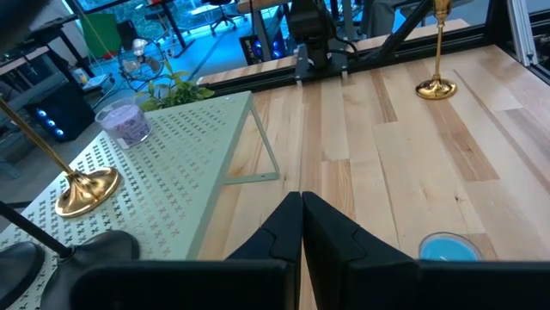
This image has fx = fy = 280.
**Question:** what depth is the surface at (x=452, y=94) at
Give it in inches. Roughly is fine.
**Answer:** About 20 inches

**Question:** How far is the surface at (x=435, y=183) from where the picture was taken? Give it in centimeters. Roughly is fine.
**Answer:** About 37 centimeters

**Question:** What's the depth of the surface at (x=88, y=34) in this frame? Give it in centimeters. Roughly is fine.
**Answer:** About 372 centimeters

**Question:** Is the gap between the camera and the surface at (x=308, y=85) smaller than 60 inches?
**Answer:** Yes

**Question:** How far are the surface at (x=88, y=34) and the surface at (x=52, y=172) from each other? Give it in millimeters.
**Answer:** About 2020 millimeters

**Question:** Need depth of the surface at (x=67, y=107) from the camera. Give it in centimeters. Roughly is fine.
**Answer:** About 330 centimeters

